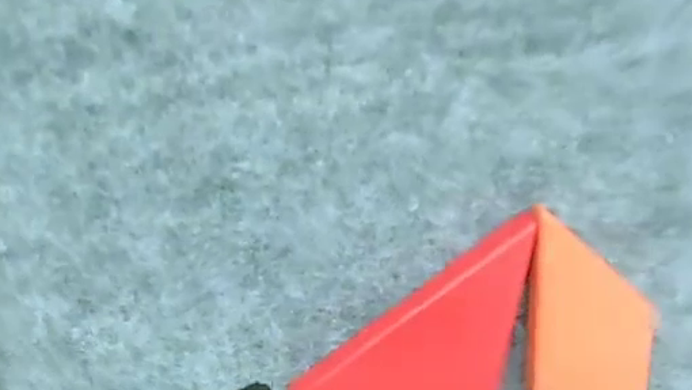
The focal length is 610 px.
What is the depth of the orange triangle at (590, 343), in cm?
13.0
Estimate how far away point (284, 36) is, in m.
0.122
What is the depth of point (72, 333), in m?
0.149
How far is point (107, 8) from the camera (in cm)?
12.2
